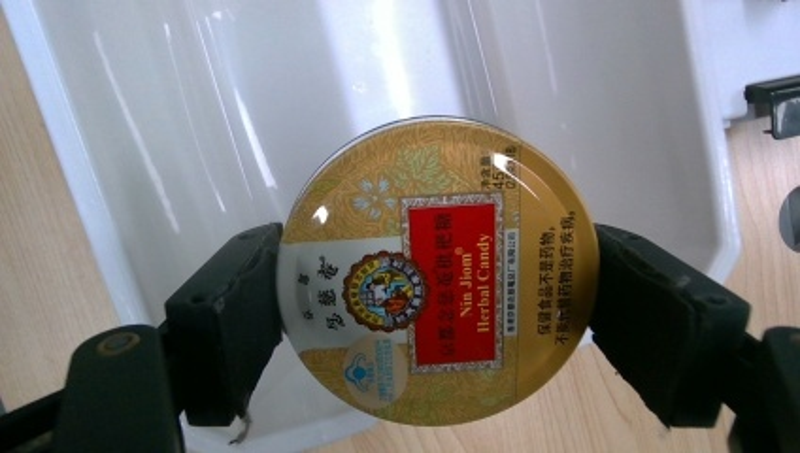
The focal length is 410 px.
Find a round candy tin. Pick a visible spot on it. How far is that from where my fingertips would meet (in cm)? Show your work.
Where the fingertips would meet: pixel (431, 250), depth ≈ 11.2 cm
Round candy tin: pixel (440, 259), depth ≈ 7.9 cm
Forward = object depth − fingertip depth = 7.9 − 11.2 = -3.3 cm
Right of the fingertips ≈ -0.1 cm
Down from the fingertips ≈ 0.0 cm
Total distance = √(forward² + right² + down²) = √((-3.3)² + (-0.1)² + 0.0²) = 3.3 cm
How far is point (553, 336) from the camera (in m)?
0.084
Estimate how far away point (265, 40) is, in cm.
22.1
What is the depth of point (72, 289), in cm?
21.6
